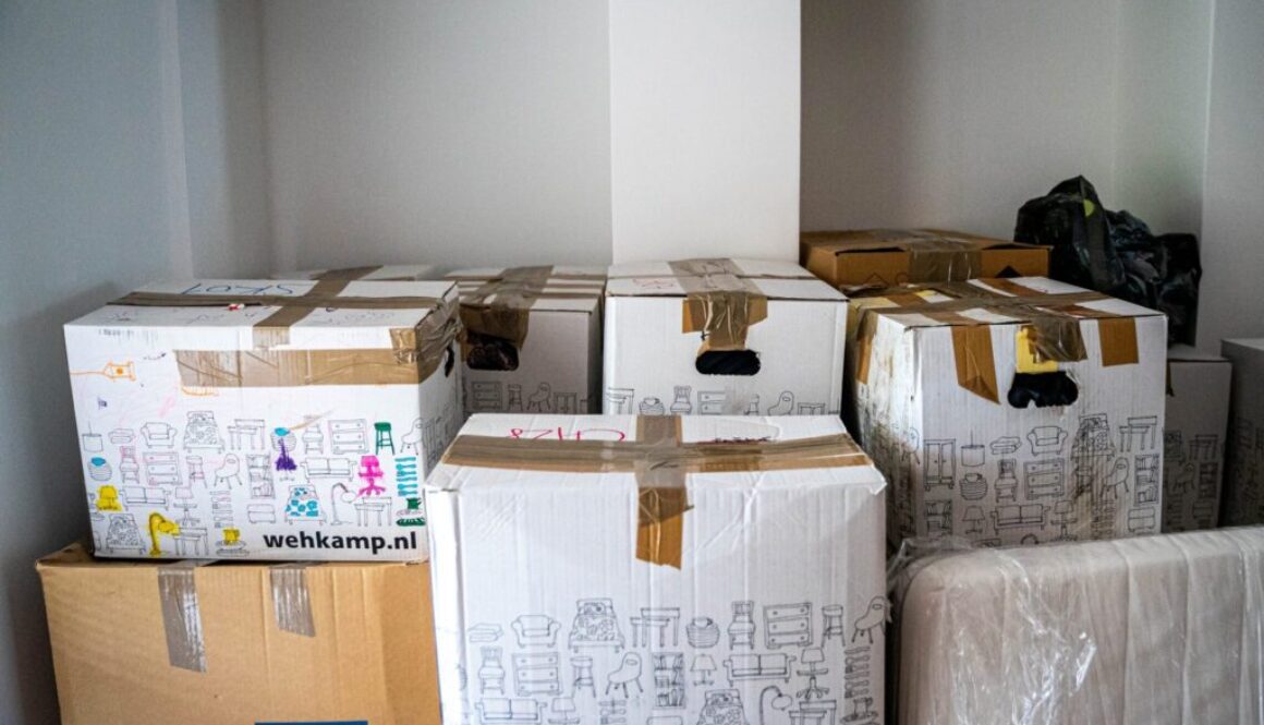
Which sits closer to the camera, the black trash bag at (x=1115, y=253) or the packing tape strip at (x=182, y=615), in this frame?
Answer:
The packing tape strip.
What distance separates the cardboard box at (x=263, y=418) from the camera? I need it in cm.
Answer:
The camera is 196 cm from the cardboard box at (x=263, y=418).
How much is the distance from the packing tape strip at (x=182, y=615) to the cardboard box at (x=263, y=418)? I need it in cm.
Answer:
About 28 cm, straight-line.
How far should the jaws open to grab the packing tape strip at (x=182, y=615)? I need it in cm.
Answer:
About 5 cm, judging by the image.
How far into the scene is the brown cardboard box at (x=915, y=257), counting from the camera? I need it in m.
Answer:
2.50 m or so.
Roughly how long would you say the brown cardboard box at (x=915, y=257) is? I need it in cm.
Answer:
Maybe 42 cm.
